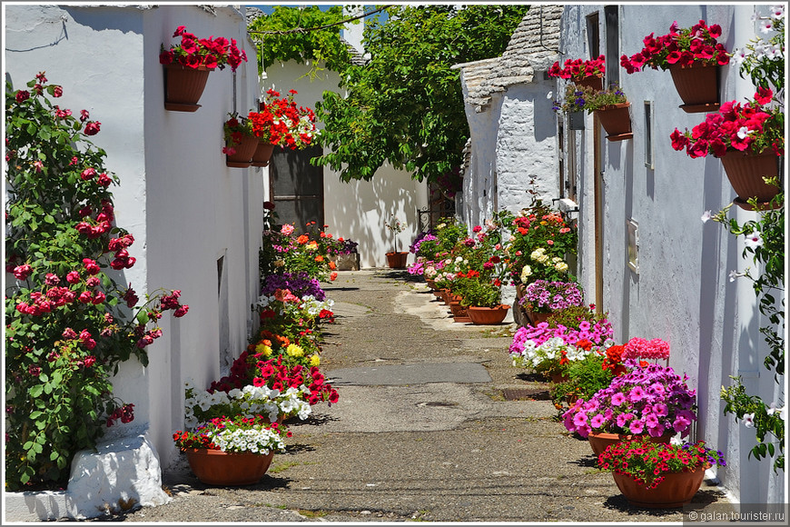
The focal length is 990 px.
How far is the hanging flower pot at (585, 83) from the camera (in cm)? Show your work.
Opposite edges: (572, 81), (603, 81)
True size ≈ 31.7 cm
Apparent size = 603 − 572 = 31 px
Depth = focal length × true size / apparent size = 990 × 31.7 / 31 = 1012.4 cm
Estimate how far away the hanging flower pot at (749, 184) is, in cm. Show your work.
Opposite edges: (719, 159), (779, 159)
True size ≈ 28.6 cm
Apparent size = 779 − 719 = 60 px
Depth = focal length × true size / apparent size = 990 × 28.6 / 60 = 471.9 cm
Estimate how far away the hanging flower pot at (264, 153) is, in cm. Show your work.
Opposite edges: (266, 142), (259, 167)
True size ≈ 27.4 cm
Apparent size = √((266 − 259)² + (167 − 142)²) = 26 px
Depth = focal length × true size / apparent size = 990 × 27.4 / 26 = 1043.3 cm
